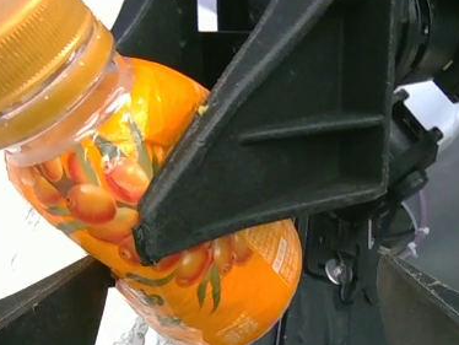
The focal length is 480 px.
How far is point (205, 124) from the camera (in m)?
0.115
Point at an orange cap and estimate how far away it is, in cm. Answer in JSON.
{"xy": [30, 34], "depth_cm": 9.3}
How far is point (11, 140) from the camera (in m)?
0.103
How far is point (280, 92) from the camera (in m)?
0.129
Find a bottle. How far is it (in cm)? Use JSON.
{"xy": [84, 119], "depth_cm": 10.5}
